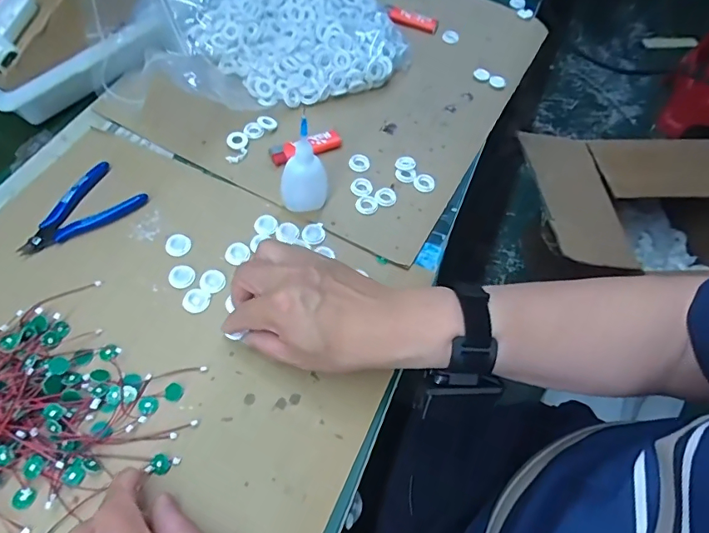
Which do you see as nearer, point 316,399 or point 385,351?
point 385,351

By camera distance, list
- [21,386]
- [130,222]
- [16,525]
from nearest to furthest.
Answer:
[16,525]
[21,386]
[130,222]

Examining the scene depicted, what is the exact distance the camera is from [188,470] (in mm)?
351

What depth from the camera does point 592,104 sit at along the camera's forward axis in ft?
5.70

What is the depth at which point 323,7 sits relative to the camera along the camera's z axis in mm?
586

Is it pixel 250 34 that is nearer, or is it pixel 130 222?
pixel 130 222

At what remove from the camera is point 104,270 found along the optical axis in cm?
43.0

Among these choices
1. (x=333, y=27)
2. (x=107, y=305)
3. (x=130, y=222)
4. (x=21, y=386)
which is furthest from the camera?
(x=333, y=27)

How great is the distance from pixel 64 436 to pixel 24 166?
0.993 feet

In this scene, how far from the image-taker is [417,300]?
35.5 centimetres

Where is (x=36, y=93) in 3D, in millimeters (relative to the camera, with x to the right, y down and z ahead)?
(-343, -186, 498)

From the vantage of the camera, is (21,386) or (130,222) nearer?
(21,386)

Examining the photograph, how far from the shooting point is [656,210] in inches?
45.96

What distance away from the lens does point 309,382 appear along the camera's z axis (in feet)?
1.29

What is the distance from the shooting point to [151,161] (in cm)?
50.2

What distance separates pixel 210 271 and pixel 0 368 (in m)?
0.18

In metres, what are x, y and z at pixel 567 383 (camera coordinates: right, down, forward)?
(0.170, 0.093, 0.368)

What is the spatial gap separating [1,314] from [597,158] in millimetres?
1040

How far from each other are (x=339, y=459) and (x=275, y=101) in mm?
406

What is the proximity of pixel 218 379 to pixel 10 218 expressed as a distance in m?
0.27

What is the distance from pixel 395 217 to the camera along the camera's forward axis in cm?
48.7

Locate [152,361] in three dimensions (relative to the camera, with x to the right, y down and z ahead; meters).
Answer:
(-0.170, 0.080, 0.390)

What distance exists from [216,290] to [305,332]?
135 millimetres
